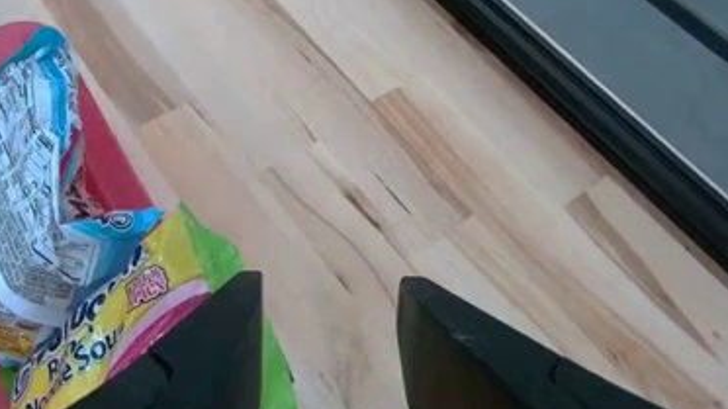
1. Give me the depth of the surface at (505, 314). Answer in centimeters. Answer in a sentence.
The surface at (505, 314) is at a depth of 34.1 centimetres.
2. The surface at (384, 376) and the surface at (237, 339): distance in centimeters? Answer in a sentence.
In the real scene, the surface at (384, 376) and the surface at (237, 339) are separated by 24.5 centimetres, point to point.
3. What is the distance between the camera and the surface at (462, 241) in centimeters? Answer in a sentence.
The estimated depth of the surface at (462, 241) from the camera is 35.7 centimetres.
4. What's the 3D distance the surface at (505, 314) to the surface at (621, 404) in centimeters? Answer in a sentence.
The surface at (505, 314) and the surface at (621, 404) are 28.0 centimetres apart.
